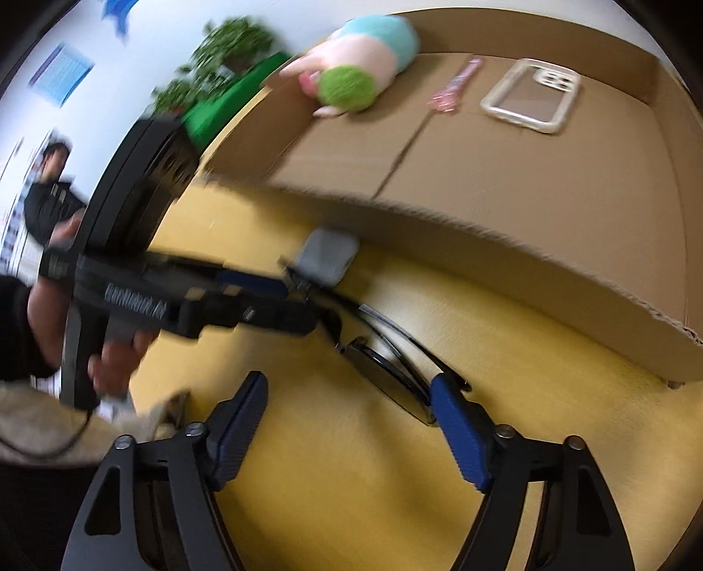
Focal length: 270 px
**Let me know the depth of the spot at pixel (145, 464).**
Around 0.058 m

